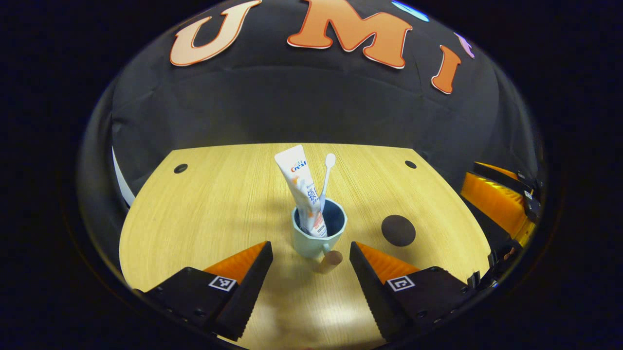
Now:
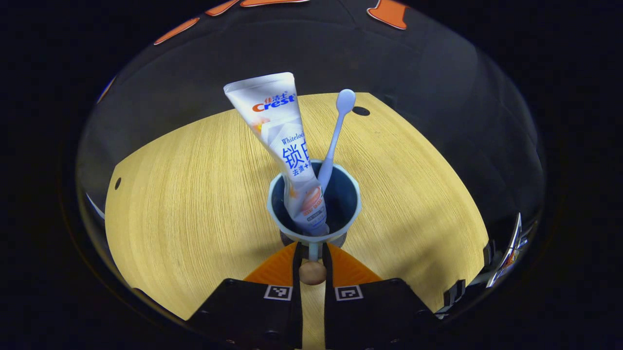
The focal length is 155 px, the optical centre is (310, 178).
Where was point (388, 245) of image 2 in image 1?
hidden
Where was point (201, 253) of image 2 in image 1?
[217, 250]
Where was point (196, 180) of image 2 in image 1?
[227, 197]
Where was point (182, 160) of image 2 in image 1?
[217, 178]
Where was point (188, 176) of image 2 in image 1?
[221, 192]
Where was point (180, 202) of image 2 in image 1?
[209, 210]
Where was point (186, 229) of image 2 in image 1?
[209, 231]
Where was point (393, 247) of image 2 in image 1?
hidden
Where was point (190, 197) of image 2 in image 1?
[219, 208]
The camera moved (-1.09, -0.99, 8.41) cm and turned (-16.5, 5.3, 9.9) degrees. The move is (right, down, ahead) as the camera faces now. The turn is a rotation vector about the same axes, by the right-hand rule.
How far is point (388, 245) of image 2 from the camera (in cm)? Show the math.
In image 1: hidden, so can't triangulate
Depth ≈ 18.6 cm
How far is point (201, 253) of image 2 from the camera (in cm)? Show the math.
In image 1: (217, 250)
Lens distortion: too large to triangulate
Depth ≈ 16.3 cm
